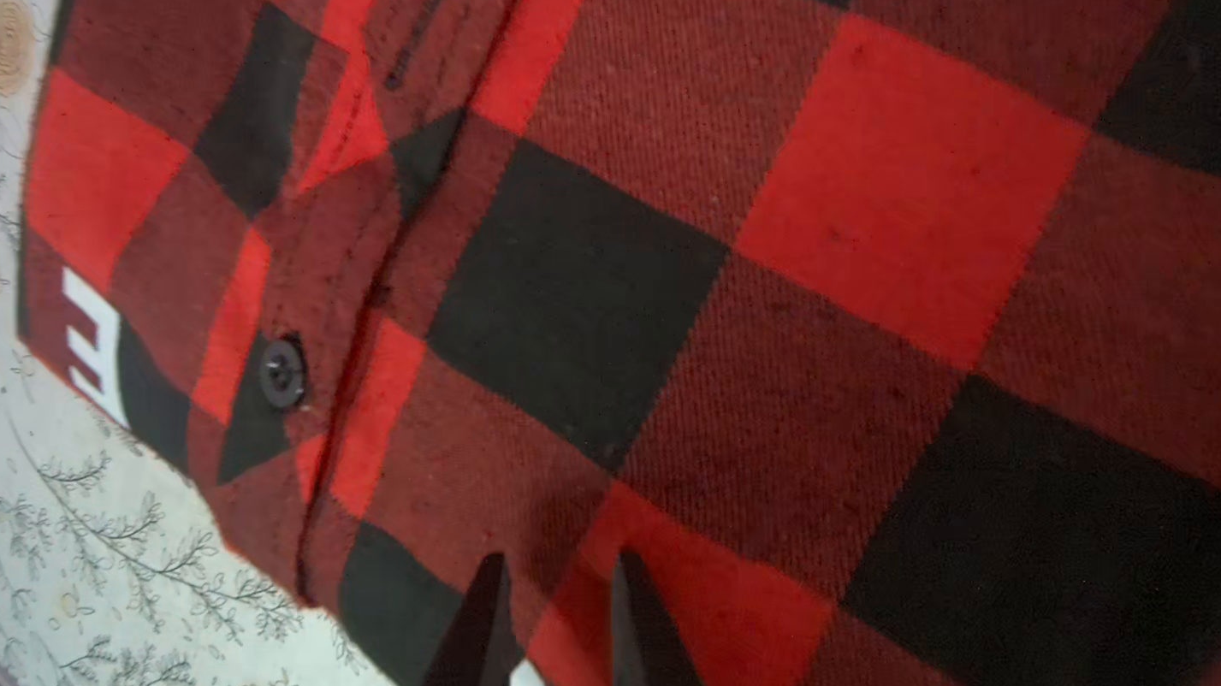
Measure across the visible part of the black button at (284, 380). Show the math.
Physical size ≈ 1.2 cm
Edges: (275, 341), (290, 406)
Size in pixels = sqrt((290 - 275)^2 + (406 - 341)^2) = 67 px
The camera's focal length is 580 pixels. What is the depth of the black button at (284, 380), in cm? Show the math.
Depth = focal length * physical size / size in pixels = 580 * 1.2 / 67 = 10.4 cm
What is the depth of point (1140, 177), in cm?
7.9
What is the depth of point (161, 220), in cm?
12.8
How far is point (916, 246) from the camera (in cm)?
8.6
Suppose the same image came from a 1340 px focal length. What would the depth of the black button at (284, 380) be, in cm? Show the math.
Depth = focal length * physical size / size in pixels = 1340 * 1.2 / 67 = 24.0 cm
